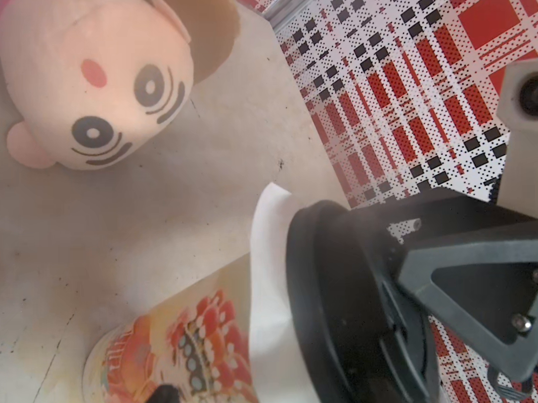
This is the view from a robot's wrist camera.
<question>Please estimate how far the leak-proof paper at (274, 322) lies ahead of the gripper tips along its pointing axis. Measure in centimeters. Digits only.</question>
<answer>1.8</answer>
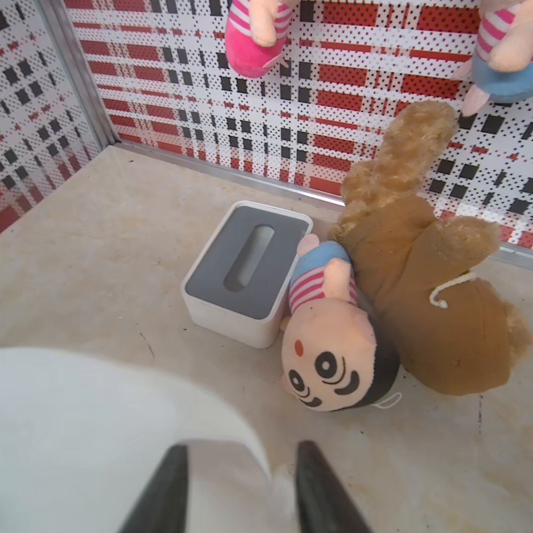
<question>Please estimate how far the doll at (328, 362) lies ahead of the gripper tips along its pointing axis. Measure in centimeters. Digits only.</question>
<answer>17.7</answer>
